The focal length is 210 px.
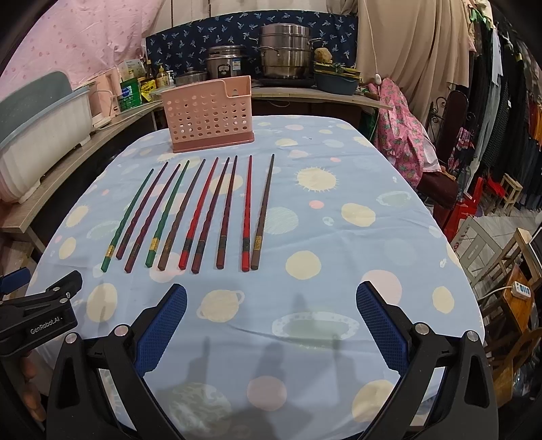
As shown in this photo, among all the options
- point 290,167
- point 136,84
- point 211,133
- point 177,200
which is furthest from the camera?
point 136,84

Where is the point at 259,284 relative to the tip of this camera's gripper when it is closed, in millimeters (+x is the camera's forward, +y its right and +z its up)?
(63, -13, -17)

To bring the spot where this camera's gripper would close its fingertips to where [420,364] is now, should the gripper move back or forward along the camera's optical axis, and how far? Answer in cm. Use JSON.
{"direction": "back", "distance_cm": 8.5}

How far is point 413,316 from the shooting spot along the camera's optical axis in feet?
0.507

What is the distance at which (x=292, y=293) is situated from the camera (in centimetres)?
18.4

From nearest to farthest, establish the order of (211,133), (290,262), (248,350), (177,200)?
(248,350) → (290,262) → (177,200) → (211,133)

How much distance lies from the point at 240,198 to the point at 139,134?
79.6 centimetres

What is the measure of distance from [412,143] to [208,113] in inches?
38.51

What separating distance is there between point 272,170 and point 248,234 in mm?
143

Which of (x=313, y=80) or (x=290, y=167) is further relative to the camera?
(x=313, y=80)

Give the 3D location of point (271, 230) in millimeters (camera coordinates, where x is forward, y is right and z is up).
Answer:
(240, -1, -3)

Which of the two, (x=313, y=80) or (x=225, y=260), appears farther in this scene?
(x=313, y=80)

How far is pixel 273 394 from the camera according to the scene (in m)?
0.121

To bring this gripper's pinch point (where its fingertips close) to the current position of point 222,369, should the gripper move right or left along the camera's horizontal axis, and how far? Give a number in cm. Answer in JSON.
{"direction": "left", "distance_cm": 4.1}

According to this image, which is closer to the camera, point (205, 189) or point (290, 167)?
point (205, 189)

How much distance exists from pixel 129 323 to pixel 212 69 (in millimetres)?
1218

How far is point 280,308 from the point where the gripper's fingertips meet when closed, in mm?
57

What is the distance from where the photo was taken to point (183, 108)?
34.6cm

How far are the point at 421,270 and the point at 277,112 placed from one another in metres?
0.919

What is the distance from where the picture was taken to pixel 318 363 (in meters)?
0.137

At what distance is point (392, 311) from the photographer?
7.7cm

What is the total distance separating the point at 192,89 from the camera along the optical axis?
32.0 centimetres

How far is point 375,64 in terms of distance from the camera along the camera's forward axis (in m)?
0.885

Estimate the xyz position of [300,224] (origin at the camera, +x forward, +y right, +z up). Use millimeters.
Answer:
(246, 33, 4)

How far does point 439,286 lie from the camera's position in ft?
0.567

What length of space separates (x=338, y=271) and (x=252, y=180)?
18.9 centimetres

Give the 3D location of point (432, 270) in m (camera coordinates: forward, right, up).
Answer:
(0.188, 0.185, -0.050)
